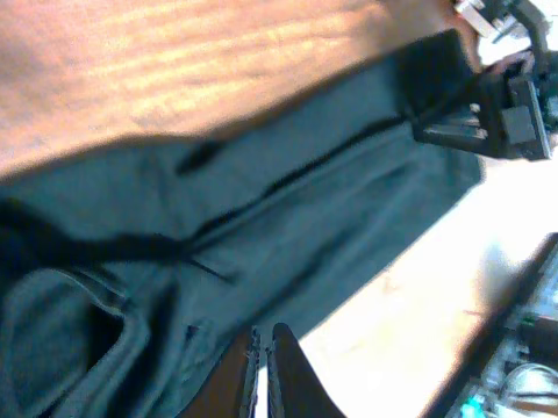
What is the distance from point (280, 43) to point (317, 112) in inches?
2.38

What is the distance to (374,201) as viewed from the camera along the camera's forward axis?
345 millimetres

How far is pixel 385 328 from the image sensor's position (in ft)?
1.227

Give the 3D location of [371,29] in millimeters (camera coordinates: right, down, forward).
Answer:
(86, -168, 356)

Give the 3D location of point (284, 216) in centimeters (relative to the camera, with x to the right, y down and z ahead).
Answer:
(0.3, 0.6, 28.0)

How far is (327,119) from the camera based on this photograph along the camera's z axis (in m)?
0.312

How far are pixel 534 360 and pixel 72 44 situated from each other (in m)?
0.571

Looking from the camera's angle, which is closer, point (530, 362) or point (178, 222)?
point (178, 222)

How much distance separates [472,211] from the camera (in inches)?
18.40

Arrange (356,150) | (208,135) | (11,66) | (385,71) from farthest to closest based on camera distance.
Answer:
(385,71) > (356,150) > (208,135) > (11,66)

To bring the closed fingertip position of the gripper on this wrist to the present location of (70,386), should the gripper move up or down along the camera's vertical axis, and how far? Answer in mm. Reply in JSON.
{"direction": "down", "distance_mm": 65}

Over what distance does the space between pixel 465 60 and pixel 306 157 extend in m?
0.235

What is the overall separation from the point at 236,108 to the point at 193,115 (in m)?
0.035

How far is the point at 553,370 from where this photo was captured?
45.3 cm

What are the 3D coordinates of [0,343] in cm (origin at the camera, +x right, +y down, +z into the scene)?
(-14.0, 6.8, 18.1)

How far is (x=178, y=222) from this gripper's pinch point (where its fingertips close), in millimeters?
161

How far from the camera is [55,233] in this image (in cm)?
20.1

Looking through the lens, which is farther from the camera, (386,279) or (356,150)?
(386,279)

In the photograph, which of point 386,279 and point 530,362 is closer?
point 386,279

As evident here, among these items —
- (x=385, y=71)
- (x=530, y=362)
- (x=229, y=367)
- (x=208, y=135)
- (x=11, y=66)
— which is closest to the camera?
(x=229, y=367)

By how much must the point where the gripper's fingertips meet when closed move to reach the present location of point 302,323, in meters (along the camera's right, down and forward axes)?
(0.025, 0.057, 0.205)

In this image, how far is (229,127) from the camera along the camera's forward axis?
0.882 ft

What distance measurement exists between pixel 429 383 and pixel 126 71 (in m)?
0.425

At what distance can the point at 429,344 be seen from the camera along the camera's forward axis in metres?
0.418

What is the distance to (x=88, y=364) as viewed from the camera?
0.209 meters

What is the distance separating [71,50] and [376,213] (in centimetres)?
26.5

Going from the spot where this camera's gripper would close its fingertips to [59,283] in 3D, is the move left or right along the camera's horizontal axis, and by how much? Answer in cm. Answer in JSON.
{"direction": "left", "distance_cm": 11.2}
